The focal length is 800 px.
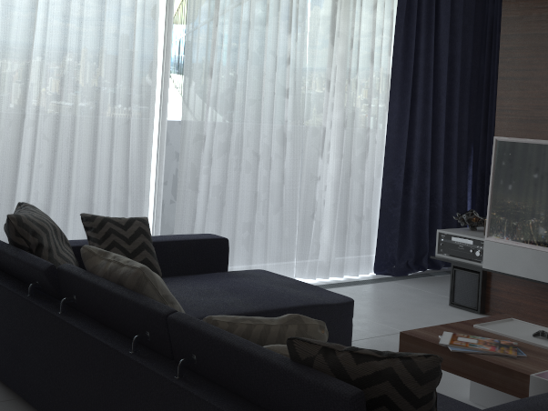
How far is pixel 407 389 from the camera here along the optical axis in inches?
85.2

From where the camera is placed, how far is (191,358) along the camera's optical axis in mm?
2581

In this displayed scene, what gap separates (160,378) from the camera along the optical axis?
2.58m

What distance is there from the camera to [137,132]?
5177 mm

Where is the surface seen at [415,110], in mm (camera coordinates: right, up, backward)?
(1182, 800, -6813)

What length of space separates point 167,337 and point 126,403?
0.26m

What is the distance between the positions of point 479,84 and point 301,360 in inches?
220

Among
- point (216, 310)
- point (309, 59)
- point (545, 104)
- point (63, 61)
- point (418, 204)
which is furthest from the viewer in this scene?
point (418, 204)

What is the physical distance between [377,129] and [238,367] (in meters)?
4.47

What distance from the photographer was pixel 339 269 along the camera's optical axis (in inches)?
255

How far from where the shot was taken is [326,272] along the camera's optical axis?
638 cm

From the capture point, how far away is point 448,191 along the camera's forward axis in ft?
23.7

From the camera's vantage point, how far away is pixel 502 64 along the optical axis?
18.1ft

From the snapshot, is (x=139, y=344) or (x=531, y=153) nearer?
(x=139, y=344)

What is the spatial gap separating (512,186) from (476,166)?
6.37ft

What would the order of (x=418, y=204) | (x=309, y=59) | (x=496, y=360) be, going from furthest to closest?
(x=418, y=204), (x=309, y=59), (x=496, y=360)

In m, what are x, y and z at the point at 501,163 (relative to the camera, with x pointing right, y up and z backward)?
(1.52, 0.29, -5.55)

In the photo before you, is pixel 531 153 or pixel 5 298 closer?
pixel 5 298

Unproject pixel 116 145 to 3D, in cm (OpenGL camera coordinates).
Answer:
(-102, 38, -512)

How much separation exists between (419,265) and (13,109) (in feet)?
12.7

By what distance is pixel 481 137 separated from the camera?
24.0 ft

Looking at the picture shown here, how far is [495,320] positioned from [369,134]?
264cm

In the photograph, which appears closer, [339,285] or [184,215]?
[184,215]
